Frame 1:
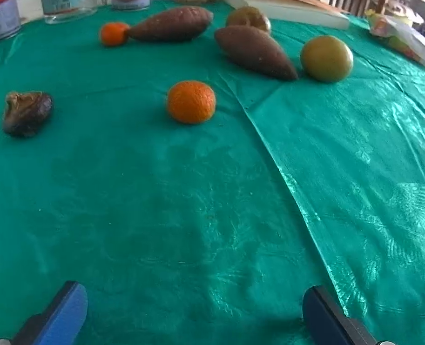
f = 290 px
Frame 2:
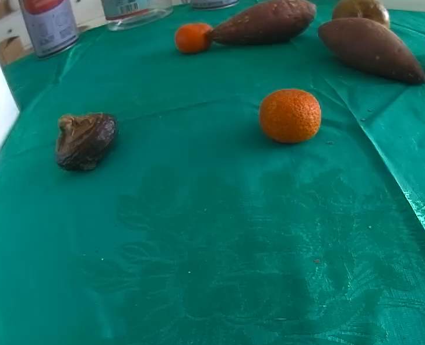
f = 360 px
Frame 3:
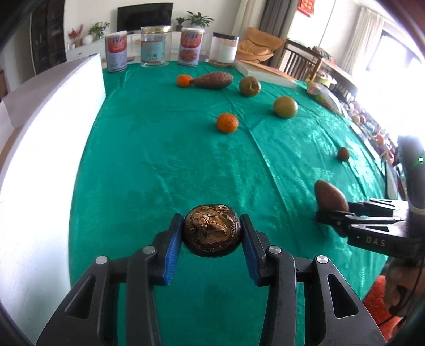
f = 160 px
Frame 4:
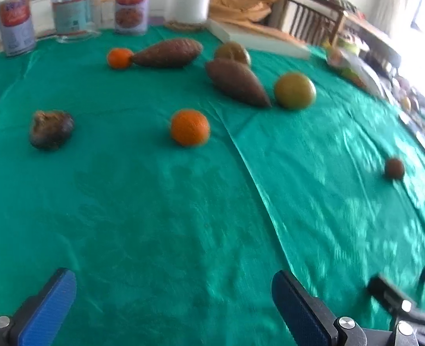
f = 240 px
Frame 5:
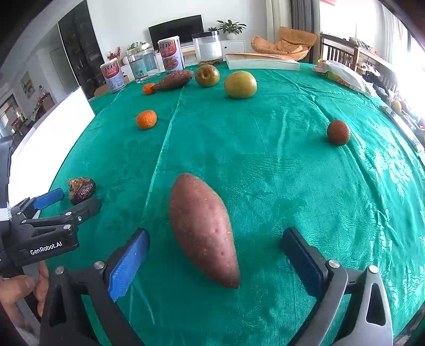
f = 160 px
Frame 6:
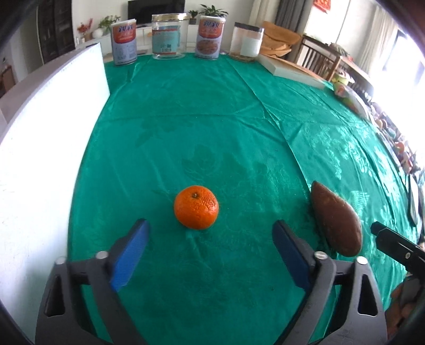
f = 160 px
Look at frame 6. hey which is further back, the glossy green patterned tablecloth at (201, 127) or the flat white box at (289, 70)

the flat white box

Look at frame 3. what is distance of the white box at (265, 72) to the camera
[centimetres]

42.5 cm

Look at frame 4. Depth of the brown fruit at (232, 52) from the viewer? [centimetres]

28.2 cm

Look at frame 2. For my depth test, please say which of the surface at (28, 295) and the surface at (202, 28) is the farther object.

the surface at (202, 28)

